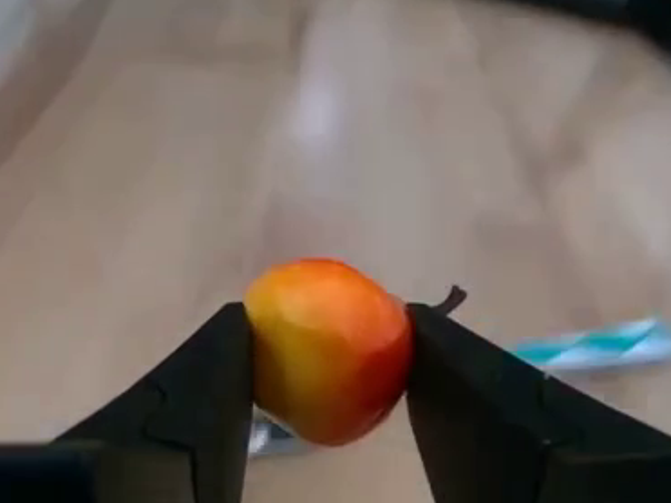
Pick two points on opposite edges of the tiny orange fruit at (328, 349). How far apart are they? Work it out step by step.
Real size ≈ 3.0 cm
Edge pixels: (325, 258), (332, 446)
Size in the image = √((332 − 325)² + (446 − 258)²) = 188 px
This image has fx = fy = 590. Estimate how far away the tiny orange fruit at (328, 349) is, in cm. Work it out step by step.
Distance from the camera = focal length × real size / size in the image = 590 × 3.0 / 188 = 9.4 cm
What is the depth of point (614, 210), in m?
0.31
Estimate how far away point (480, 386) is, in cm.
7.2
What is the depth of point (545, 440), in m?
0.06
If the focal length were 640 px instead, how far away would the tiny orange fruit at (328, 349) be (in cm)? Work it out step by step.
Distance from the camera = focal length × real size / size in the image = 640 × 3.0 / 188 = 10.2 cm
